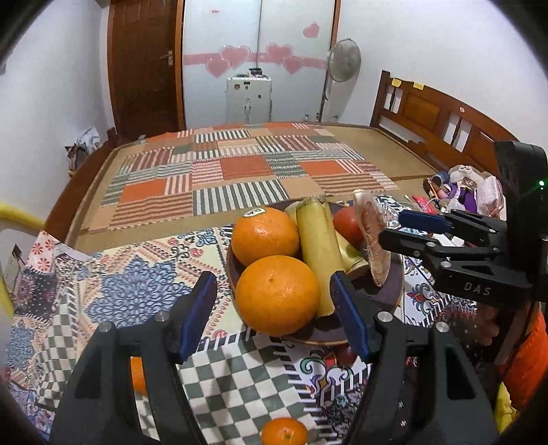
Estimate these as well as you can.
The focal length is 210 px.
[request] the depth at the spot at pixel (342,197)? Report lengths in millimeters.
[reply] 671
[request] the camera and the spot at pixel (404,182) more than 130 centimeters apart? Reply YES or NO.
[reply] NO.
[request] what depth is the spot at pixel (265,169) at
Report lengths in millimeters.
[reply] 760
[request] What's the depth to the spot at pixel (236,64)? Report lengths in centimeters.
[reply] 151.2
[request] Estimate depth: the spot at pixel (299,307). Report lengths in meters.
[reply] 0.132
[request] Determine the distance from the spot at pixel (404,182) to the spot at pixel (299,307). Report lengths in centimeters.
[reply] 92.2
